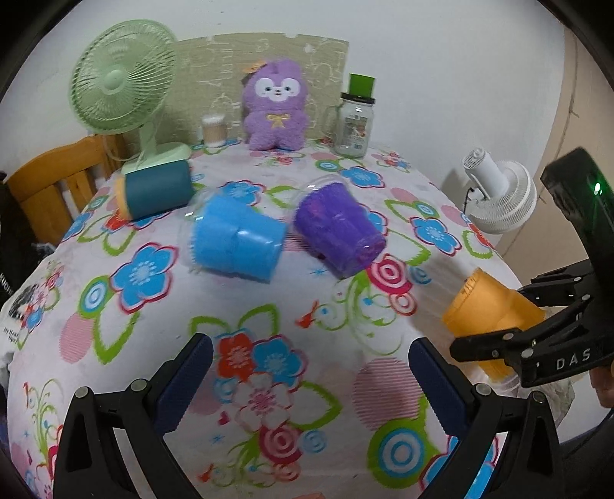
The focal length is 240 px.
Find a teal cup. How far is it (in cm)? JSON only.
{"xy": [155, 190], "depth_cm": 24.7}
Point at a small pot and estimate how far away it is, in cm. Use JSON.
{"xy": [214, 131], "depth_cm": 43.9}
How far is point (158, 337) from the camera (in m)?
0.162
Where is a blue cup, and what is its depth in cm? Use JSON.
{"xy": [238, 240], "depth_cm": 17.7}
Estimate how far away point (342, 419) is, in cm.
13.8
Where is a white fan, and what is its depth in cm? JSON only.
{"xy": [499, 196], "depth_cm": 53.8}
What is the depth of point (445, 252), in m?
0.273
